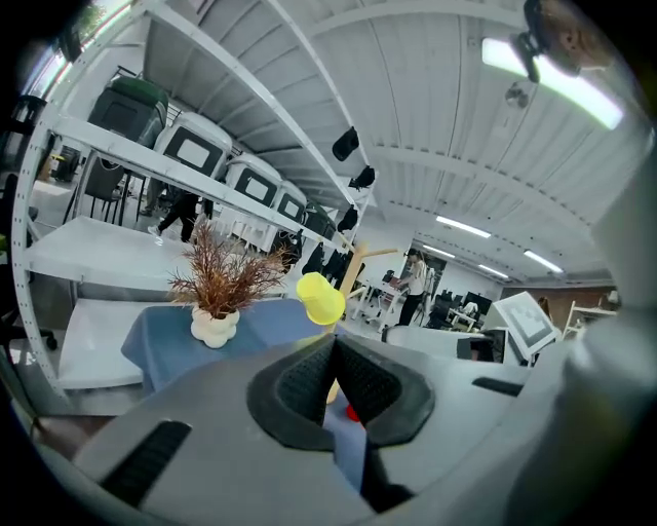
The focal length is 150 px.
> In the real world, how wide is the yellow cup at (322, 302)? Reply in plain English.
About 5.5 cm across.
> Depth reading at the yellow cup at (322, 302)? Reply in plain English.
Roughly 22.3 cm from the viewpoint.
